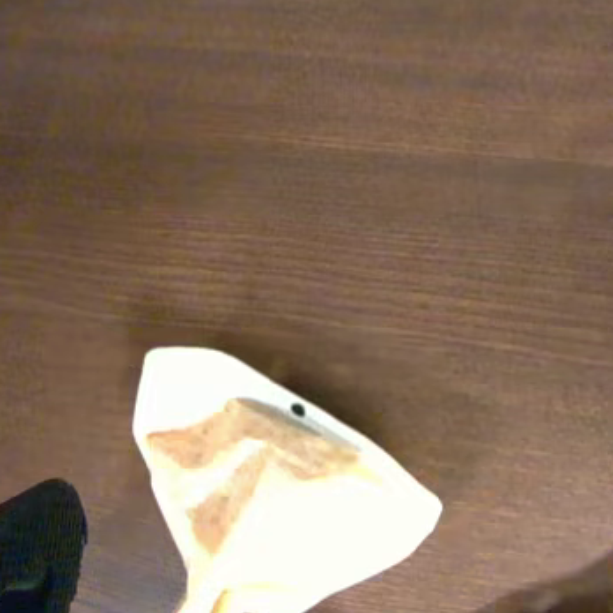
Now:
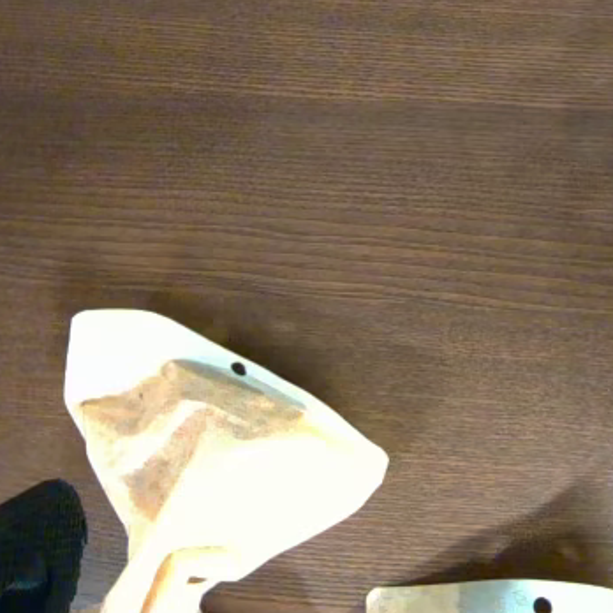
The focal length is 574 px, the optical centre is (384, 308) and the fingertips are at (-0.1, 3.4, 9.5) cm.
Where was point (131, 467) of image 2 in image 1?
[193, 501]
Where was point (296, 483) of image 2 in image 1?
[351, 526]
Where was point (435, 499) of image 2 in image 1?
[486, 549]
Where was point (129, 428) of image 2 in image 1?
[192, 463]
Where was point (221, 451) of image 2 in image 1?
[280, 490]
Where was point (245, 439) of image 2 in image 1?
[304, 480]
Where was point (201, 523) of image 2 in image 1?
[259, 559]
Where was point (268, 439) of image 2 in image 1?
[325, 481]
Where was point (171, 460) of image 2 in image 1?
[232, 496]
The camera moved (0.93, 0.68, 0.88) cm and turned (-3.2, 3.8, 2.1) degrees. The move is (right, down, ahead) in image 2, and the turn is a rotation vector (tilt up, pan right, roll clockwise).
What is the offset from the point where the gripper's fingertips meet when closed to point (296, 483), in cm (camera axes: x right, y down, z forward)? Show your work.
In image 1: (351, 526)
Lens distortion: small
With the camera's turn undone = (351, 526) rotated by (3.2, -3.8, -2.1) degrees = (321, 493)
Shift in x = 321 − 296 = 25 px
Pixels from centre = 321 − 384 = -63 px
Depth = (focal length × move right − pixels from centre × move ahead) / shift = (574 × 0.93 − (-63) × 0.88) / 25 = (533.82 − (-55.44)) / 25 = 589.26 / 25 = 23.6 cm
Right of the camera = (x − centre x) × depth / focal length = (296 − 384) × 23.6 / 574 = -3.6 cm
Down from the camera = (y − centre y) × depth / focal length = (483 − 308) × 23.6 / 574 = 7.2 cm
From the fingertips = (right, down, depth) − fingertips = (-3.6, 7.2, 23.6) − (-0.1, 3.4, 9.5) = (-3.5, 3.8, 14.1) cm
Between the fingers? no
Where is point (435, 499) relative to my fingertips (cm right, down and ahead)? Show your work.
In image 1: (486, 549)
Lens distortion: small
With the camera's turn undone = (486, 549) rotated by (3.2, -3.8, -2.1) degrees = (453, 507)
Shift in x = 453 − 435 = 18 px
Pixels from centre = 453 − 384 = 69 px
Depth = (focal length × move right − pixels from centre × move ahead) / shift = (574 × 0.93 − 69 × 0.88) / 18 = (533.82 − 60.72) / 18 = 473.1 / 18 = 26.3 cm
Right of the camera = (x − centre x) × depth / focal length = (435 − 384) × 26.3 / 574 = 2.3 cm
Down from the camera = (y − centre y) × depth / focal length = (499 − 308) × 26.3 / 574 = 8.8 cm
From the fingertips = (right, down, depth) − fingertips = (2.3, 8.8, 26.3) − (-0.1, 3.4, 9.5) = (2.4, 5.4, 16.8) cm
Between the fingers? no
